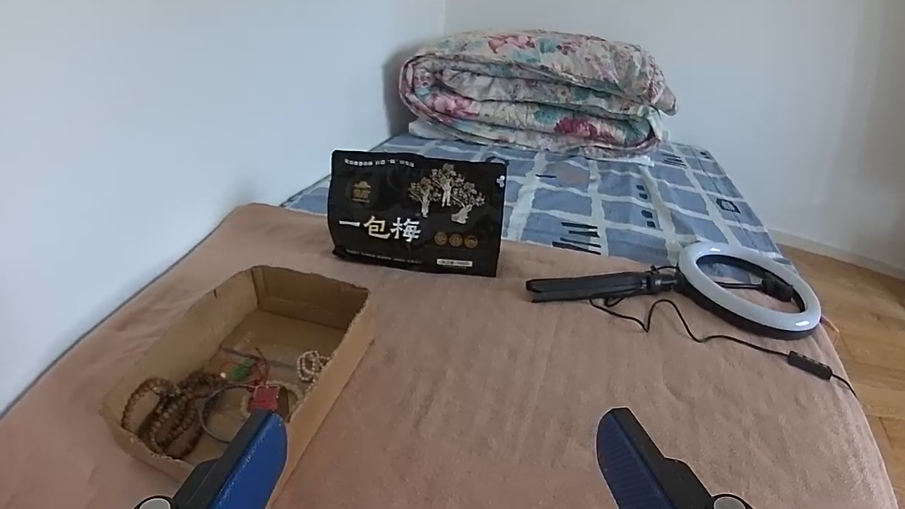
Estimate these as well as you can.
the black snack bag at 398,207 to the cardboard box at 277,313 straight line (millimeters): 206
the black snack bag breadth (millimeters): 149
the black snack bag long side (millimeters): 233
